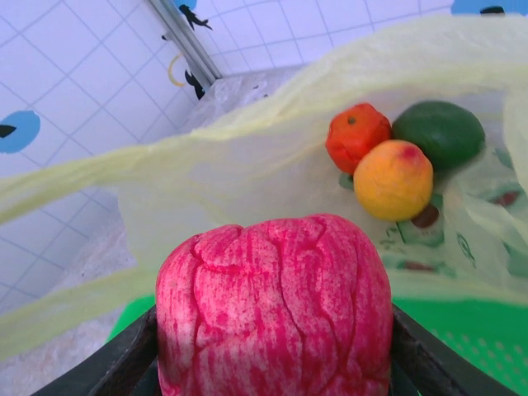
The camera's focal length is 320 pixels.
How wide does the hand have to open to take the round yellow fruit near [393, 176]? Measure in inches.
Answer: 2.6
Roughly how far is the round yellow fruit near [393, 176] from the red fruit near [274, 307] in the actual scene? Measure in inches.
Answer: 9.1
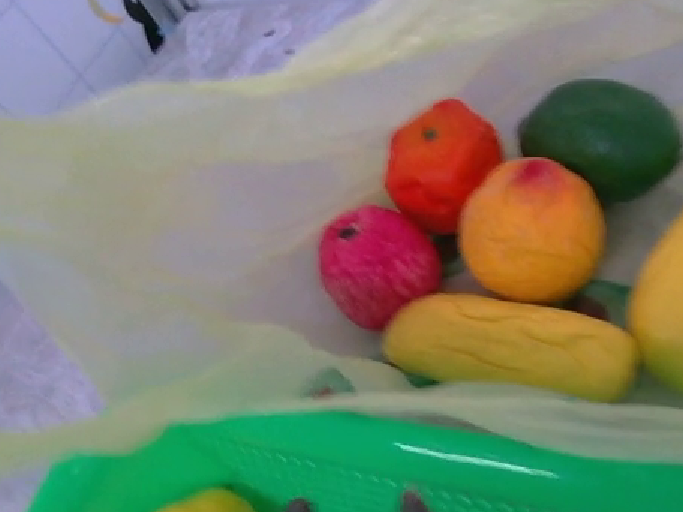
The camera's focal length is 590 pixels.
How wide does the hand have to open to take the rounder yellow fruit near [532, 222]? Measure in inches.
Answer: 2.7
